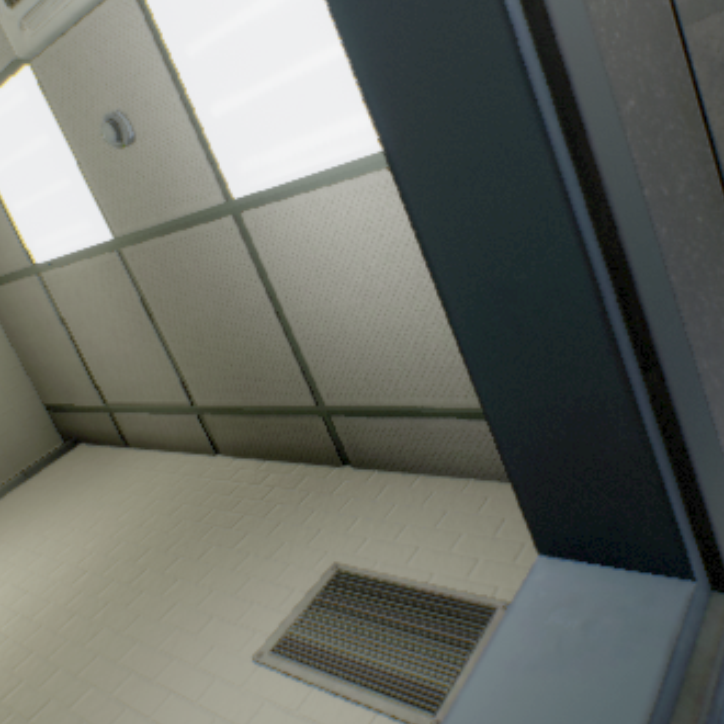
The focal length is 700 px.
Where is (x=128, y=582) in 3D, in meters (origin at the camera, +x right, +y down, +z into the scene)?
(-1.02, 0.93, 3.17)

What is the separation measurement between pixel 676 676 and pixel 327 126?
1995 mm

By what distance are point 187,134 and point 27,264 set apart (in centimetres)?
203

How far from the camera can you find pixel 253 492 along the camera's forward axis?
3465 mm

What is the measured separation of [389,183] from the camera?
234 cm

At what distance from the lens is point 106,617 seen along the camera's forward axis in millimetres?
2985

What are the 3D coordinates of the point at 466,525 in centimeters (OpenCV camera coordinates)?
(37, 56, 263)

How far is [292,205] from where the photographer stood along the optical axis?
266 centimetres

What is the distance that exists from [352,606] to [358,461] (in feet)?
2.87

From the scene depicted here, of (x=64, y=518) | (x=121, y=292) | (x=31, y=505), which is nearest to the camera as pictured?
(x=121, y=292)

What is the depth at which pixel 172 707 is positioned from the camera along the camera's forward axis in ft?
7.81

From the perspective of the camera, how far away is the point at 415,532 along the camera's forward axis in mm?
2705

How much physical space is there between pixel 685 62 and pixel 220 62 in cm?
191

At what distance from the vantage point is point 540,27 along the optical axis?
65cm

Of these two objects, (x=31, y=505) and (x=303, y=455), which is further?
(x=31, y=505)

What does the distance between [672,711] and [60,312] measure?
14.0 feet

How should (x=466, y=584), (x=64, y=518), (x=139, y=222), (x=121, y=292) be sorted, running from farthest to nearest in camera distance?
(x=64, y=518) → (x=121, y=292) → (x=139, y=222) → (x=466, y=584)

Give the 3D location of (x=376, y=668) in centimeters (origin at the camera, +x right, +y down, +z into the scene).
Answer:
(4, 87, 218)

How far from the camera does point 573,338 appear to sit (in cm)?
78

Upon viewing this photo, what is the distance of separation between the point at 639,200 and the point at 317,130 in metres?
1.82

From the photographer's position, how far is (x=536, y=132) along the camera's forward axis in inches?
26.7

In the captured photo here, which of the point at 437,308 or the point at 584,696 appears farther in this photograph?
the point at 437,308

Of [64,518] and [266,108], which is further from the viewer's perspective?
[64,518]
